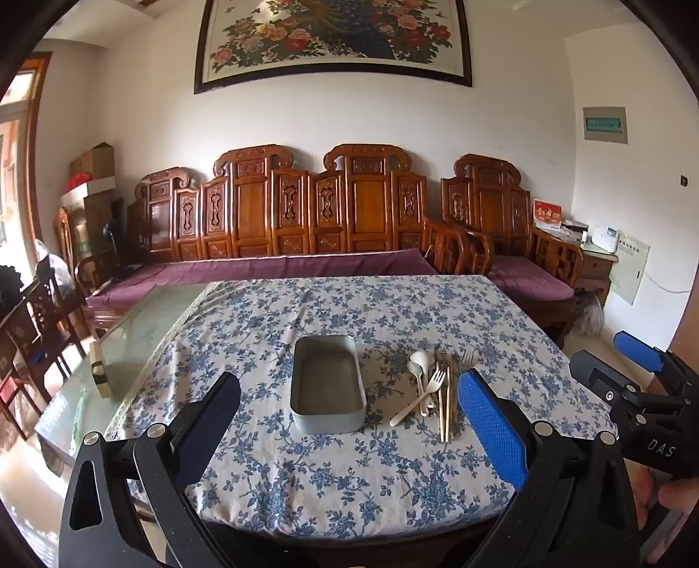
**Estimate how far from the lens the spot at (239, 495) is. Measure in meters. Roughly is fine.**
0.29 m

**Find the distance between the spot at (541, 267) and the camera. Measure in meters. Roughly is fine.**
1.43 m

**Is it the case that the spot at (261, 254) lies farther from the camera than the spot at (182, 311)? Return a boolean.**
true

**Next: the spot at (230, 466) or the spot at (351, 174), which is closer to the camera?**
the spot at (230, 466)

**How far from the camera would you say the spot at (504, 290) is (meters)? Roughly is fine.**
1.08 m

